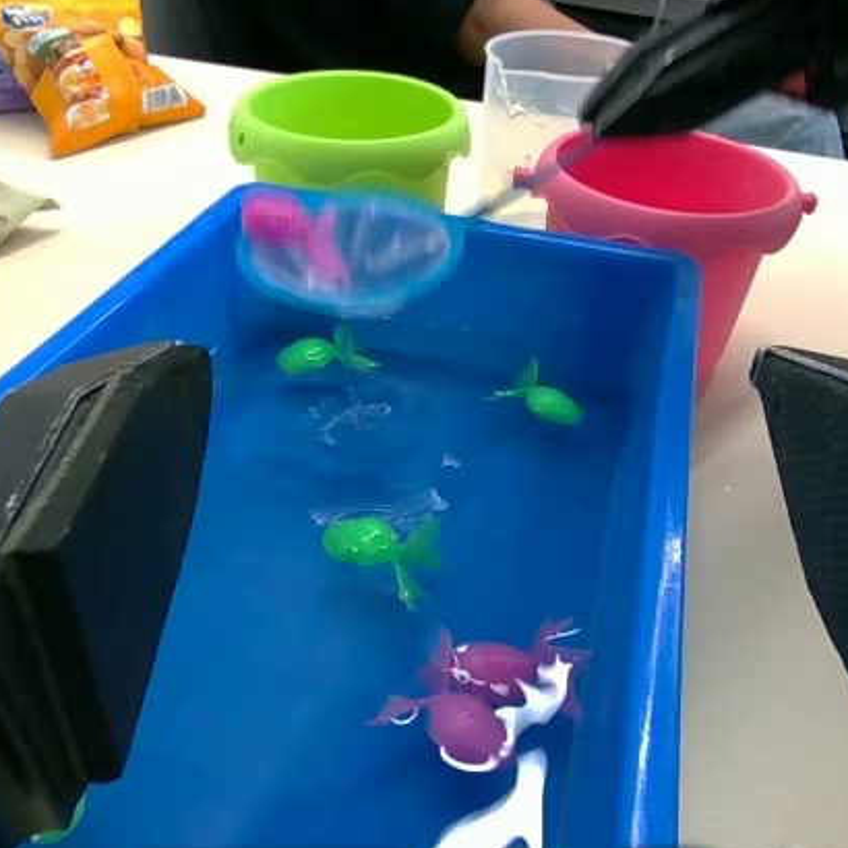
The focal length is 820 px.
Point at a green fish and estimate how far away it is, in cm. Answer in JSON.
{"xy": [365, 542], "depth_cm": 25.7}
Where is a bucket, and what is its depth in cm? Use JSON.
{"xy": [278, 133], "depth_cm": 34.8}
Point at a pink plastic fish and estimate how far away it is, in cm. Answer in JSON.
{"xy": [489, 671], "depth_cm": 21.9}
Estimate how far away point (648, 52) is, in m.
0.277
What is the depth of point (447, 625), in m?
0.238
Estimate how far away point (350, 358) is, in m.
0.349
